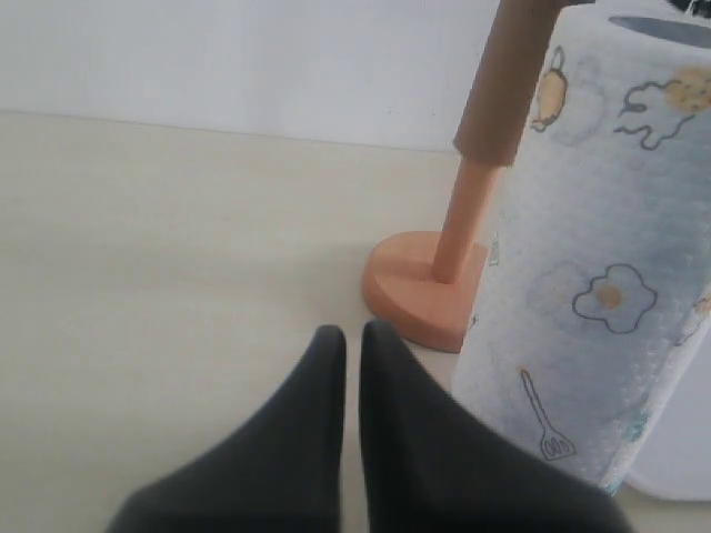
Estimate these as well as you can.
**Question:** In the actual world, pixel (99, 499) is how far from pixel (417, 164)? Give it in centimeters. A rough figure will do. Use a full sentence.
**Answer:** Between pixel (99, 499) and pixel (417, 164), the distance is 48 centimeters.

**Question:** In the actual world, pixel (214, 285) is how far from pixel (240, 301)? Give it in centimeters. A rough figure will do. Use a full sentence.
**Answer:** Between pixel (214, 285) and pixel (240, 301), the distance is 3 centimeters.

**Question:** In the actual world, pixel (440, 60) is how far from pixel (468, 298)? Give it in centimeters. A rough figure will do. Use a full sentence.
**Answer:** Between pixel (440, 60) and pixel (468, 298), the distance is 33 centimeters.

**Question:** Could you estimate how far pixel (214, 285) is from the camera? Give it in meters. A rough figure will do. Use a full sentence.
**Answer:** Seen from the camera, pixel (214, 285) lies at a depth of 0.42 meters.

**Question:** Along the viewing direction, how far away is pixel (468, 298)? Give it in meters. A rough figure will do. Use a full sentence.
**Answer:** Relative to the camera, pixel (468, 298) sits at a depth of 0.41 meters.

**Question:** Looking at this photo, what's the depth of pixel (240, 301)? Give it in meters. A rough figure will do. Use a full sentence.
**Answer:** The camera sees pixel (240, 301) at a depth of 0.41 meters.

